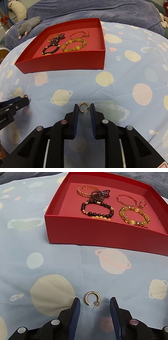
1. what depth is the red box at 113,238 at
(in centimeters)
15.0 centimeters.
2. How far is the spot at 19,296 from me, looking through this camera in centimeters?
11.7 centimeters.
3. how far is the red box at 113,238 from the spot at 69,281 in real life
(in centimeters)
7.9 centimeters.
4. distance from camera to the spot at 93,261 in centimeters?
15.2 centimeters.
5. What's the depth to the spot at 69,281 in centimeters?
13.4 centimeters.
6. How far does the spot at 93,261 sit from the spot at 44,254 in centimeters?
6.6 centimeters.
